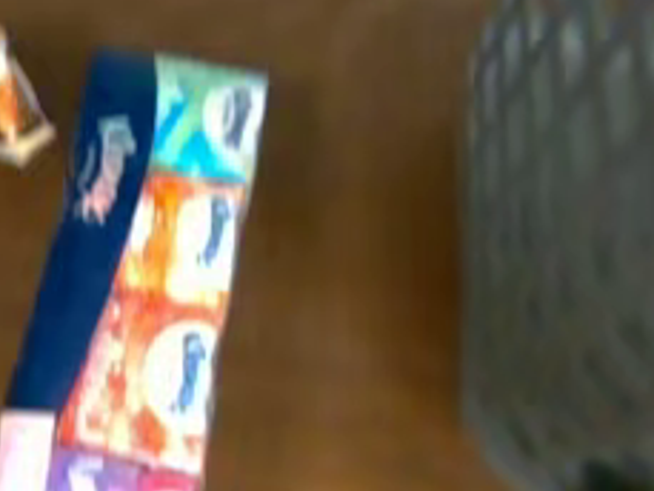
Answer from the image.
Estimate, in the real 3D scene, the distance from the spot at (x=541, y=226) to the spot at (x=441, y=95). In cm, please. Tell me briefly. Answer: Looks like 17.7 centimeters.
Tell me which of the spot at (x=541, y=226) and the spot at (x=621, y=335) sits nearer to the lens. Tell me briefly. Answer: The spot at (x=621, y=335).
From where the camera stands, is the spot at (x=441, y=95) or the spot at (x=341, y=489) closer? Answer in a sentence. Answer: The spot at (x=341, y=489) is nearer the lens.
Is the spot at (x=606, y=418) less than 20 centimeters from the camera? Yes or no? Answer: no
